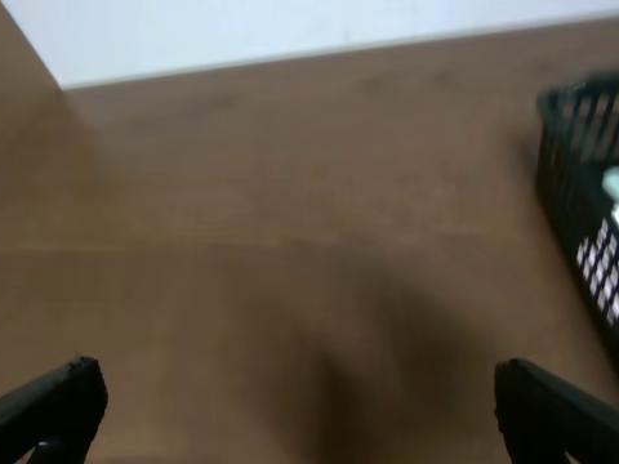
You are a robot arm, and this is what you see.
sensor-to-spot at pixel (439,433) distance: 0.262 m
deeper of the spot at pixel (568,53) and the spot at pixel (451,319): the spot at pixel (568,53)
true distance the spot at pixel (582,187) to the spot at pixel (59,402): 0.294 m
closest to lens, the spot at pixel (59,402) or the spot at pixel (498,84): the spot at pixel (59,402)
the spot at pixel (582,187) observed depth: 0.266 m
